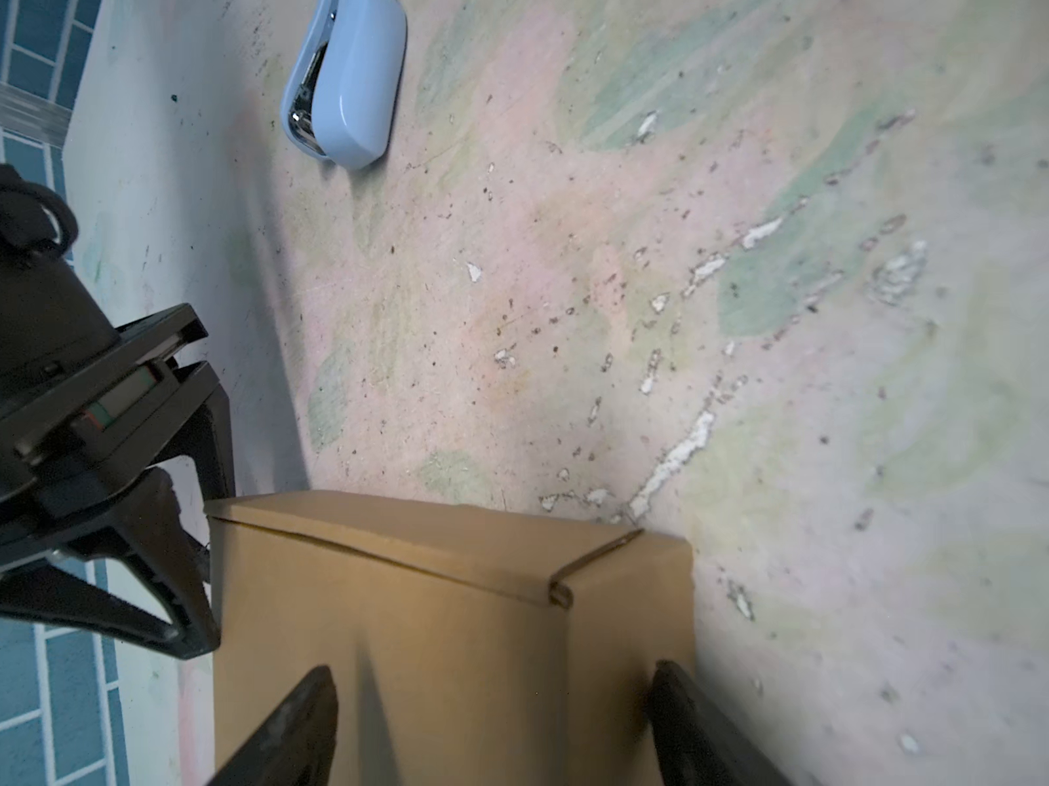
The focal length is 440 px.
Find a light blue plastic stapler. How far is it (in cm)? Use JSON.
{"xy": [346, 82], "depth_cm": 15.6}
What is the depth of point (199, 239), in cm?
29.1
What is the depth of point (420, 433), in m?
0.168
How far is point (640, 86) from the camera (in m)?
0.116
